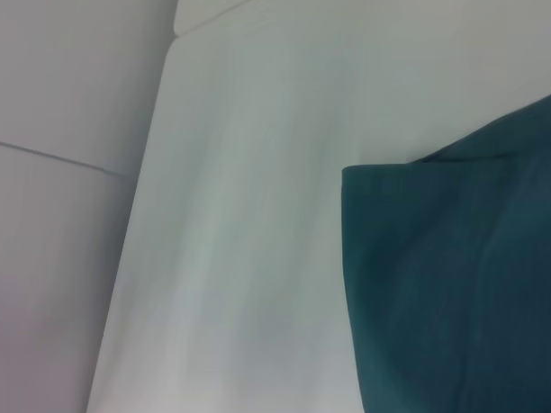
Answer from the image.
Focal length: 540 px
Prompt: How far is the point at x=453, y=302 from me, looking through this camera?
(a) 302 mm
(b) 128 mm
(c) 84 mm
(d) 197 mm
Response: a

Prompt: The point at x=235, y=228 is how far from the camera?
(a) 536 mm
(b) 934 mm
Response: a

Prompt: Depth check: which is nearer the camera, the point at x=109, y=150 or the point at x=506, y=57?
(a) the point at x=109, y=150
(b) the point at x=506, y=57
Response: b

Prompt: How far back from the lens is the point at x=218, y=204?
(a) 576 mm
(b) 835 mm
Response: a

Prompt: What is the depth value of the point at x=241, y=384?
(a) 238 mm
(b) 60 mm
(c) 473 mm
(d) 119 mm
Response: c

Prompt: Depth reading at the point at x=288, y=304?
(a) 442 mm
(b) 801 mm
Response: a

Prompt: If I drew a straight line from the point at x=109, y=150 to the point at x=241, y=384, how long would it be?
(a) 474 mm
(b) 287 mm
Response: a

